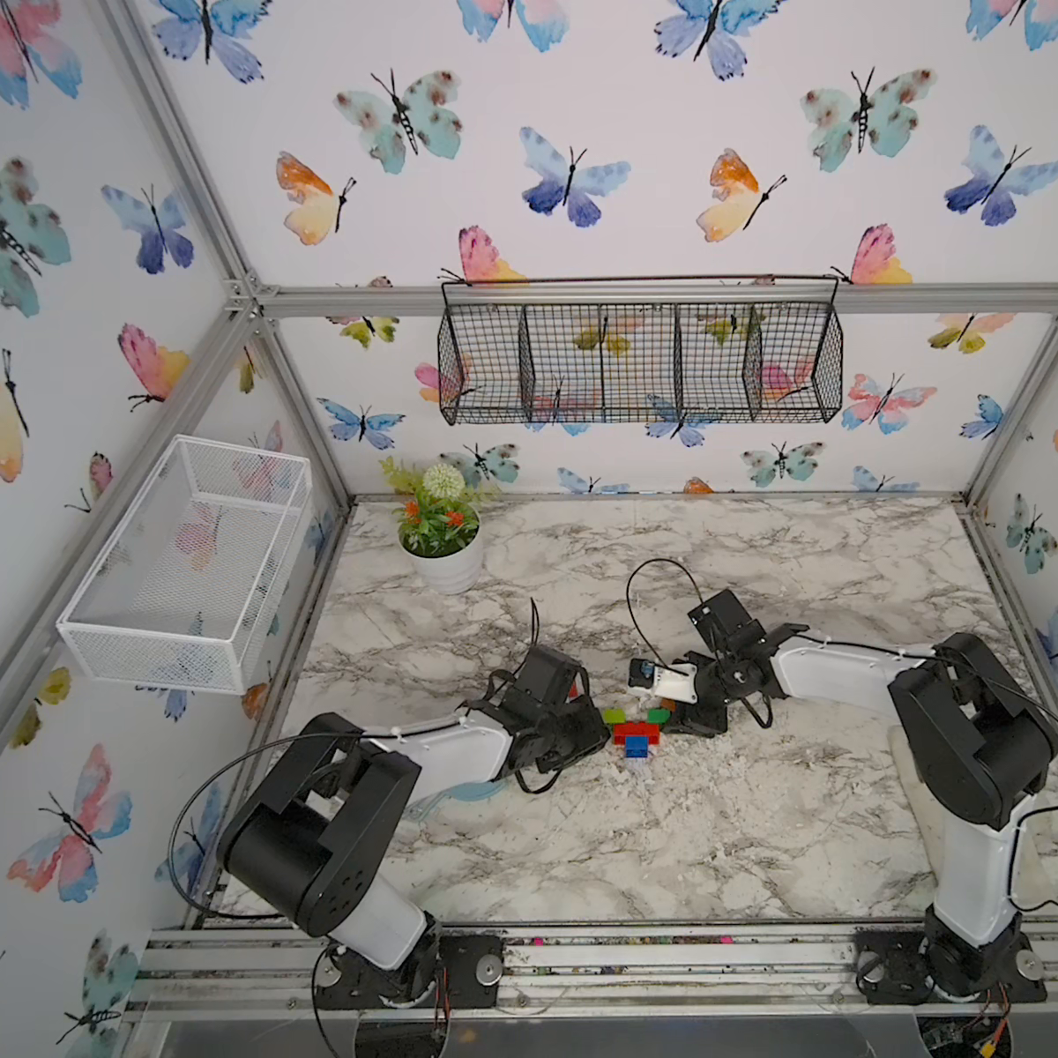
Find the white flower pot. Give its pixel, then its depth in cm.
(449, 572), 104.6 cm
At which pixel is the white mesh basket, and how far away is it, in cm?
(197, 567), 88.4 cm
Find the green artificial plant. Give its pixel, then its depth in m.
(438, 515), 0.988 m
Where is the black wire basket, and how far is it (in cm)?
(650, 347), 99.0 cm
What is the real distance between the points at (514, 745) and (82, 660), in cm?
41.3
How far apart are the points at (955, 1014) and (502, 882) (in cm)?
52.8
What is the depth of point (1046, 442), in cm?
106.9
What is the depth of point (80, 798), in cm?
69.1
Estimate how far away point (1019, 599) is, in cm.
114.7
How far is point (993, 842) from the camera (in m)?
0.55
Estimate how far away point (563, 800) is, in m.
0.88
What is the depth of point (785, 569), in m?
1.14
